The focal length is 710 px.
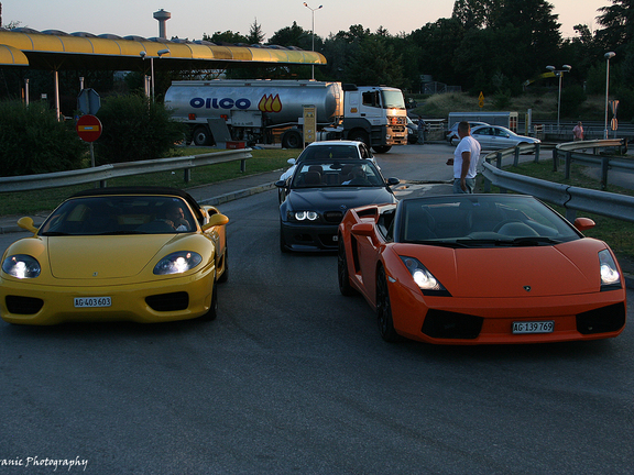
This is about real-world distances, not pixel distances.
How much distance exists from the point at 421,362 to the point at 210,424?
1821 millimetres

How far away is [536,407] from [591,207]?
5.83 meters

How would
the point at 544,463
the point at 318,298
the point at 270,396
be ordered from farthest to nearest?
the point at 318,298, the point at 270,396, the point at 544,463

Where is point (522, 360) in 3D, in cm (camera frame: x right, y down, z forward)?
(148, 89, 517)

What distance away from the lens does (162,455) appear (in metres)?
3.56

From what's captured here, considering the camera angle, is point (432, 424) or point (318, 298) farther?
point (318, 298)

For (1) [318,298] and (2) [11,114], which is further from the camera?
(2) [11,114]

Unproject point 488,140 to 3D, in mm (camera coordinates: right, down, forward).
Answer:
(9551, -5437, 39996)

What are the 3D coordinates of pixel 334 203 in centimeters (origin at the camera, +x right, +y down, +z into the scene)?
(25, -49, 1036)

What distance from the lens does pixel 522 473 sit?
10.9ft

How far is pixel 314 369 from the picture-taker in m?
5.04

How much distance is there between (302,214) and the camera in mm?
10303

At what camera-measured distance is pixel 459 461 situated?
11.4ft

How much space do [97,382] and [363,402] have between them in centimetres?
181

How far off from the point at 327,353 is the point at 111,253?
2.14m

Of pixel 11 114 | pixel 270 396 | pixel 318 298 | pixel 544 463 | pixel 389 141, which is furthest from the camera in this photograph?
pixel 389 141

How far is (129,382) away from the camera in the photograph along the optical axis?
477cm

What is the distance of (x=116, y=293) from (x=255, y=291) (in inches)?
91.6

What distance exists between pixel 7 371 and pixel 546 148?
40315 millimetres

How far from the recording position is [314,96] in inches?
1516

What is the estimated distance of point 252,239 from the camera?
39.4 feet

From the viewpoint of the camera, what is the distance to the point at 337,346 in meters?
5.65

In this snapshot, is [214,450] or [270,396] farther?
[270,396]
